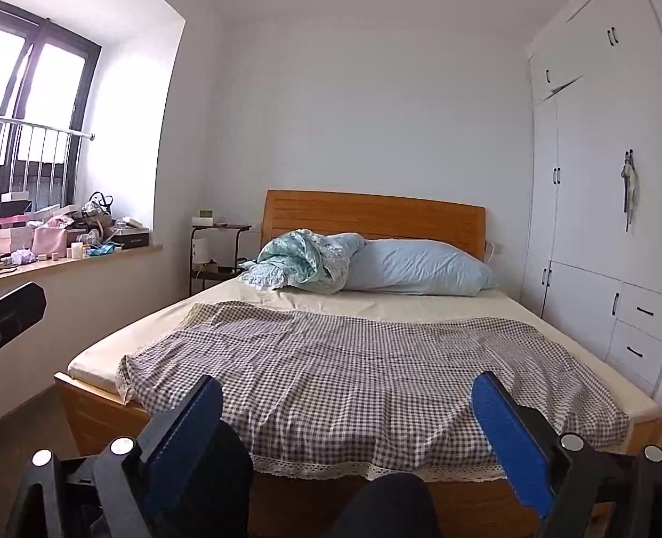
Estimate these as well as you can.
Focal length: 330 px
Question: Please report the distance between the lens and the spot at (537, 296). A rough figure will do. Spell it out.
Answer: Two hundred seventeen centimetres

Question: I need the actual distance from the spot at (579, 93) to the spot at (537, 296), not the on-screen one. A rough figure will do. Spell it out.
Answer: One hundred fifty-seven centimetres

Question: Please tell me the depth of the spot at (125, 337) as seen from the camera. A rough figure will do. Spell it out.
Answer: Eighty-nine centimetres

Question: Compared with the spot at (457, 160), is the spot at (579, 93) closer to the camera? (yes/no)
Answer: Yes

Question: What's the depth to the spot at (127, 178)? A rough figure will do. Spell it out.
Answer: One hundred ninety-three centimetres

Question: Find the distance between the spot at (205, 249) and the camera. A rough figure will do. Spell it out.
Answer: Two hundred thirty centimetres

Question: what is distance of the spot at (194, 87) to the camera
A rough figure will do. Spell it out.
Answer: Two hundred fifteen centimetres

